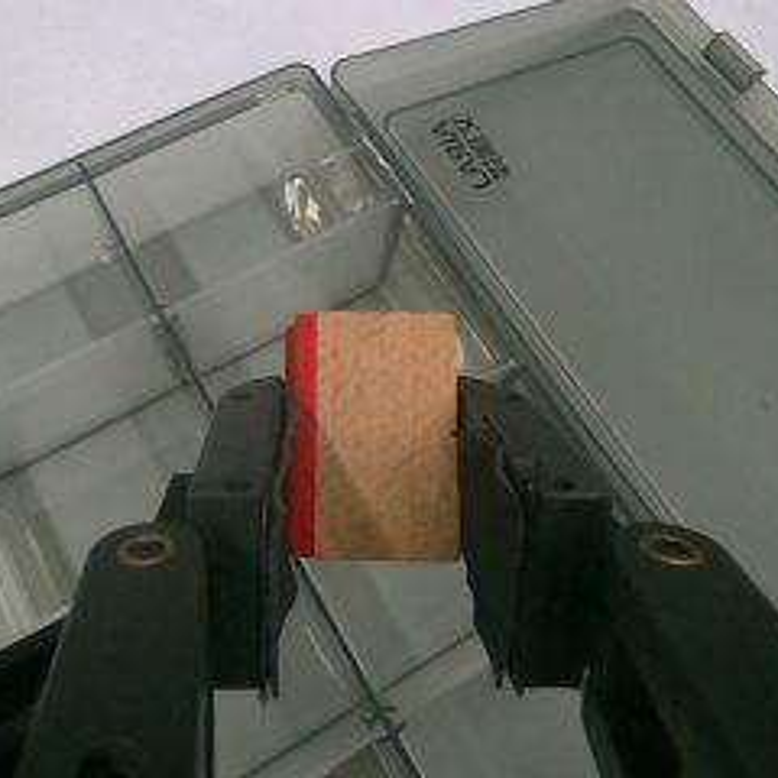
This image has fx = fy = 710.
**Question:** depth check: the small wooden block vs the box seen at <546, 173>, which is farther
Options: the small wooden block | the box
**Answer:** the box

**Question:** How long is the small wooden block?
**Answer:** 3.0 cm.

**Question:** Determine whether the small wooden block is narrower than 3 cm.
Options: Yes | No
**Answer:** Yes

